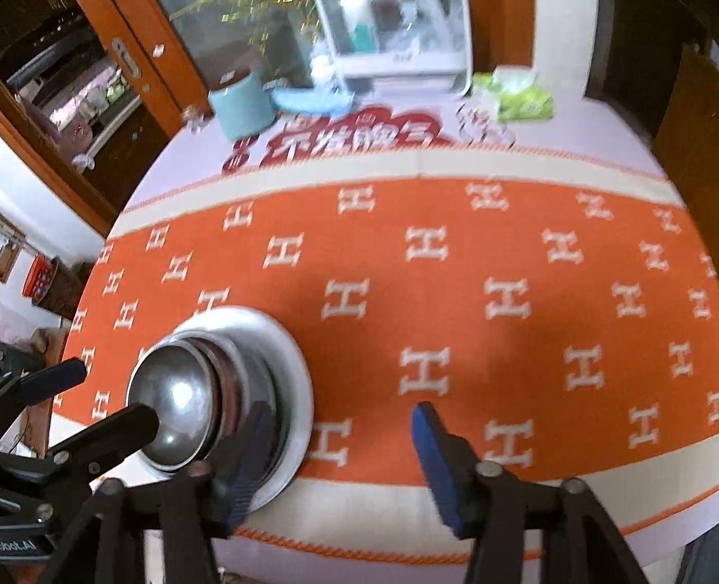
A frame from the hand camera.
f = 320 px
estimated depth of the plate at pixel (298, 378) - 11 in
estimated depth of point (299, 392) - 11 in
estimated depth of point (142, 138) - 49 in
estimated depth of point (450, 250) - 13 in
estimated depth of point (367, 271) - 13 in
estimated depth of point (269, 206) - 17 in
